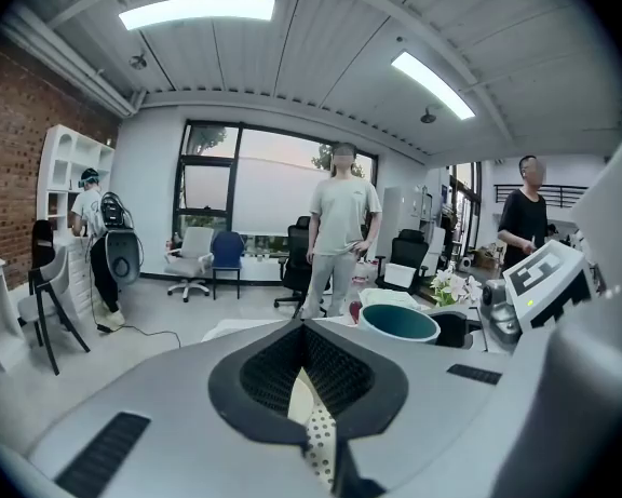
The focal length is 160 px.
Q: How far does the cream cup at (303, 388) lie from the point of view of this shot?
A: From the lens, the cream cup at (303, 388) is about 9.3 inches away.
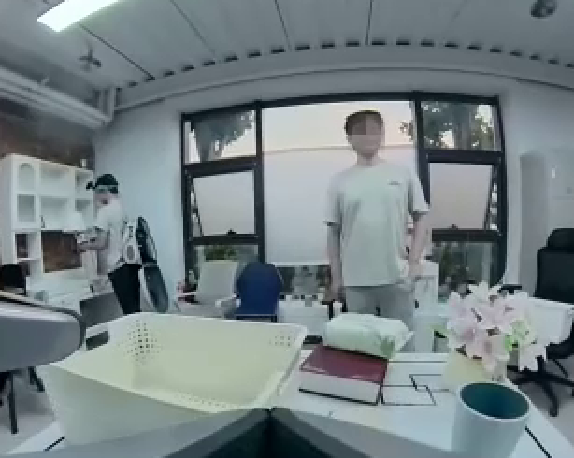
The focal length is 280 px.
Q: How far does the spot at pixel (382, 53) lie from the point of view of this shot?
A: From the lens, the spot at pixel (382, 53) is about 96.9 inches away.
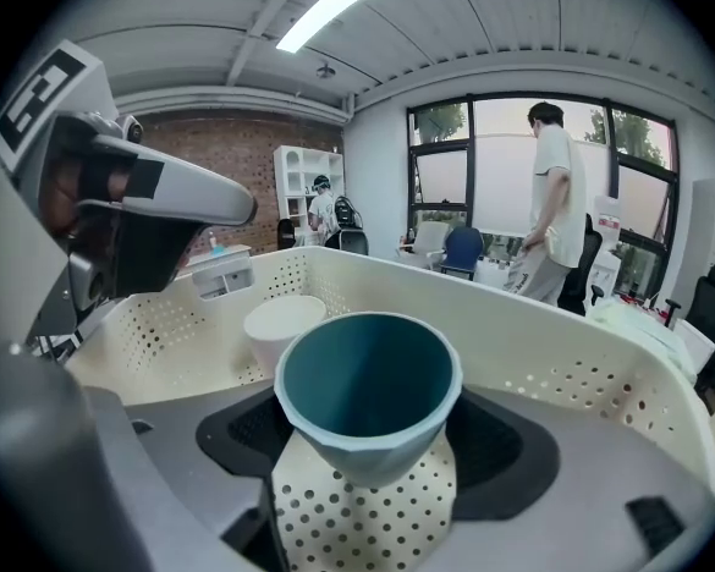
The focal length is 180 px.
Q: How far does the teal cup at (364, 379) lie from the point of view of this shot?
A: From the lens, the teal cup at (364, 379) is about 3.2 inches away.
